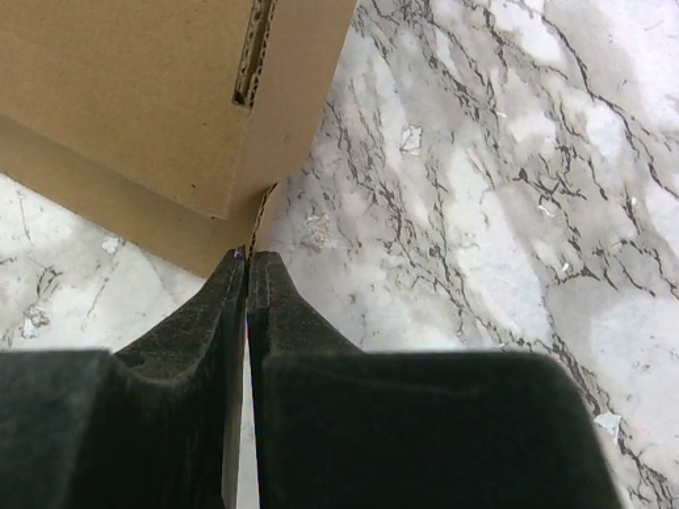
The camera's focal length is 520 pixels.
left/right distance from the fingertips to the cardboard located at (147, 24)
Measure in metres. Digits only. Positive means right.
-0.022
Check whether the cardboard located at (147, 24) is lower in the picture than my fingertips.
no
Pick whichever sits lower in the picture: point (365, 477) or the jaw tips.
point (365, 477)
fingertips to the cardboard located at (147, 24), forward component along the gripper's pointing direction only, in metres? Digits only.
0.024
